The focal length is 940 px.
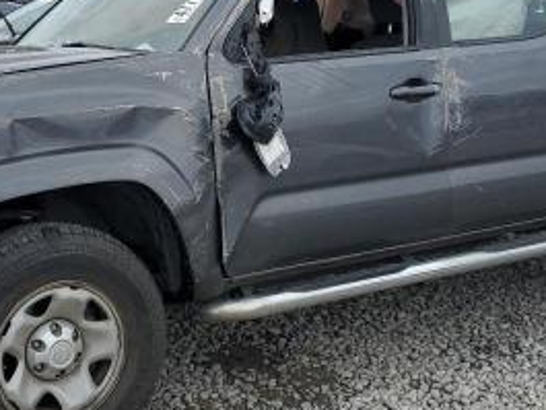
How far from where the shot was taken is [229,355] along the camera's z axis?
4219mm

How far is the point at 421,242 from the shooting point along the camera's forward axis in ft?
13.1

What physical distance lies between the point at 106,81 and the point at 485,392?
6.65ft

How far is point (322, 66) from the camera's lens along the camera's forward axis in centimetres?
362

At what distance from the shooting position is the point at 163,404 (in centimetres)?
372

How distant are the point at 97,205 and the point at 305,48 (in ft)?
3.68

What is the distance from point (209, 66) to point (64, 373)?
1.18m

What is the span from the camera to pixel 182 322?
15.0 feet

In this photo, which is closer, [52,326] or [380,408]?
[52,326]

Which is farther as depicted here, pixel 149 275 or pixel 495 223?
pixel 495 223

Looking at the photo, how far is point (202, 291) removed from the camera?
345cm

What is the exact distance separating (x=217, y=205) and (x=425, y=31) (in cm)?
123

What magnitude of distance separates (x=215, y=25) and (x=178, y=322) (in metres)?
1.67

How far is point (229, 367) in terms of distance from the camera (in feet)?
13.4

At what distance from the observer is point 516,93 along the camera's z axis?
4.10m

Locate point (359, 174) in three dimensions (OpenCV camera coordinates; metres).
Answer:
(0.33, -0.12, 3.71)

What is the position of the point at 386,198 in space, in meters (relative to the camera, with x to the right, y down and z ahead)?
(0.45, -0.02, 3.79)

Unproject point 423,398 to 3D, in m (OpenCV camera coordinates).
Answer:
(0.61, 0.79, 3.87)

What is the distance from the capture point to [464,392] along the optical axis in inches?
155

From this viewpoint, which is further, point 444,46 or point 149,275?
point 444,46

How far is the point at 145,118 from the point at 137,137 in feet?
0.24
